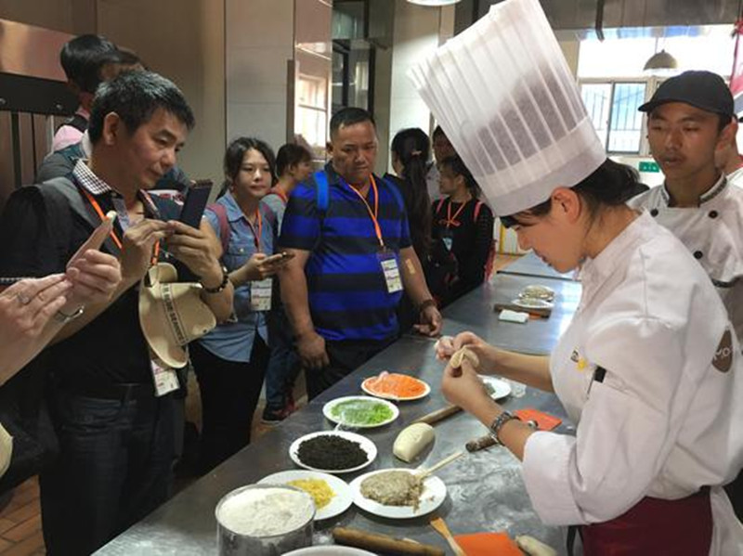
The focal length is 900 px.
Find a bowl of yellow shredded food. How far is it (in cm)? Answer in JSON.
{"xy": [318, 489], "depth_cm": 183.1}
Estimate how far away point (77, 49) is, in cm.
262.3
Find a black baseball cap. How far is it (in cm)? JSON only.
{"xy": [694, 93], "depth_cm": 227.6}
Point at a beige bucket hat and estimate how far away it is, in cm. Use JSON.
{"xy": [172, 314], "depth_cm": 206.8}
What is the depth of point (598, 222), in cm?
165.7
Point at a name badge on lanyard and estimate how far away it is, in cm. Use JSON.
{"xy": [383, 251], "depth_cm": 284.0}
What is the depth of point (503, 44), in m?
1.632
